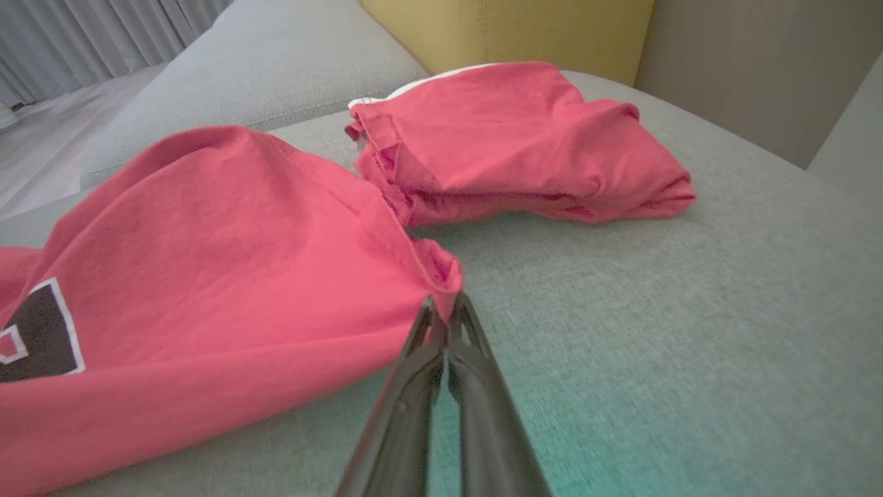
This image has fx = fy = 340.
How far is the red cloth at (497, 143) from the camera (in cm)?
18.1
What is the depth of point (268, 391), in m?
0.107
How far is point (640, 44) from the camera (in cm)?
52.5
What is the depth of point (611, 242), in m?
0.174
